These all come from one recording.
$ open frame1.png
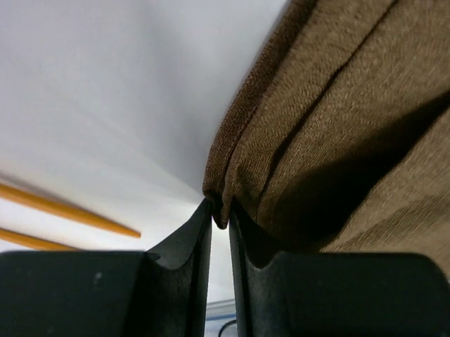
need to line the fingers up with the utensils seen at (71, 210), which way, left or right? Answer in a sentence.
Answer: It's left for the utensils seen at (71, 210).
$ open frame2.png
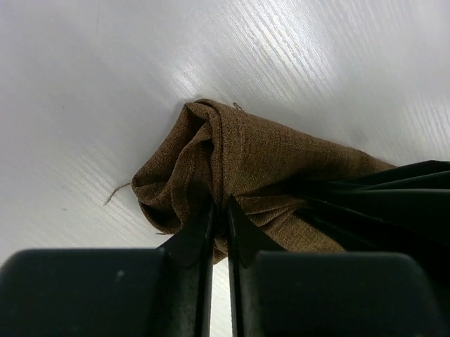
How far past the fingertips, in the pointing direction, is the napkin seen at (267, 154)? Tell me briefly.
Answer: 1 centimeter from the fingertips.
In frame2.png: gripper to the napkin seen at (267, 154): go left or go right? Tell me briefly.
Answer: Right, no doubt.
